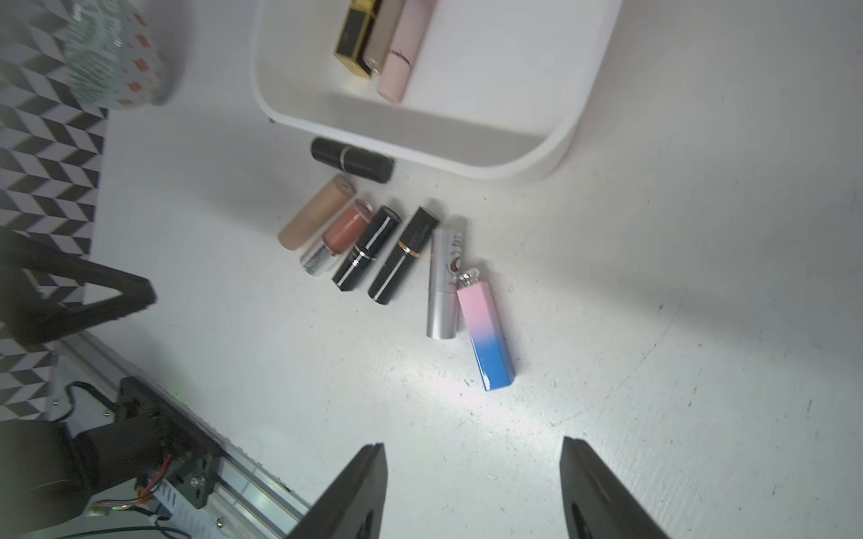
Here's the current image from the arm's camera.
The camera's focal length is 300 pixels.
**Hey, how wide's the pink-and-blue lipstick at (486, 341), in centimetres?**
2.4 cm

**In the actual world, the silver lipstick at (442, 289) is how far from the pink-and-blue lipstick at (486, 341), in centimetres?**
4.6 cm

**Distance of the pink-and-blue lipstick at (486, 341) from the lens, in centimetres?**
20.9 cm

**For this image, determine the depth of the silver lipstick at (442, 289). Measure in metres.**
0.221 m

